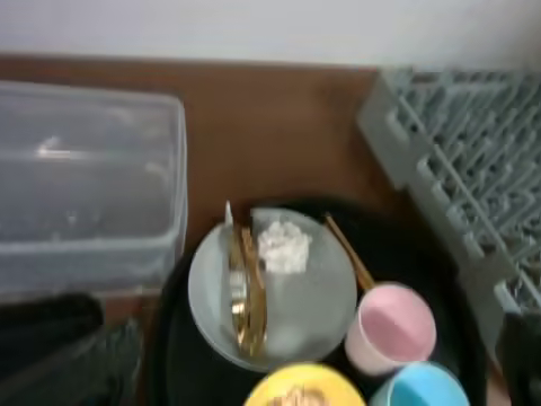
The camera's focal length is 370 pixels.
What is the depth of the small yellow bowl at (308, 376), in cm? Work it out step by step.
Actual size: about 8.7 cm
Edges: (257, 385), (352, 385)
Size in the image = 352 - 257 = 95 px
Distance = focal length * actual size / size in the image = 370 * 8.7 / 95 = 33.9 cm
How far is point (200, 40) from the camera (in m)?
0.590
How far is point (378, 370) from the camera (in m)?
0.349
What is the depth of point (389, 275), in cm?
47.3
